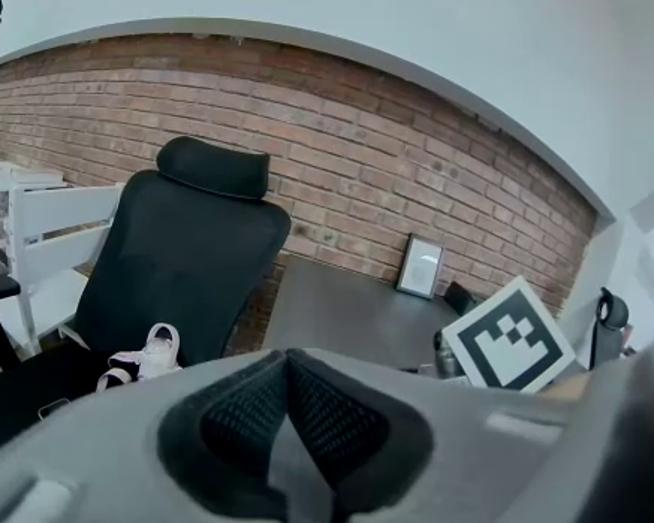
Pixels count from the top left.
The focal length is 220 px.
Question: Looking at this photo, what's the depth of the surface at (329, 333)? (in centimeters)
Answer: Approximately 40.3cm

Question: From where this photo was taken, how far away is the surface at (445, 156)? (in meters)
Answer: Approximately 0.718m

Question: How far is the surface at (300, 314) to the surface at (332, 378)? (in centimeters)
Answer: Approximately 35.2cm

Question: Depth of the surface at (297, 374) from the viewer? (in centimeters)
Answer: Approximately 9.9cm

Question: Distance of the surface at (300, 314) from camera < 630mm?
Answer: Yes

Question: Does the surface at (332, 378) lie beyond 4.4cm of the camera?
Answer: Yes

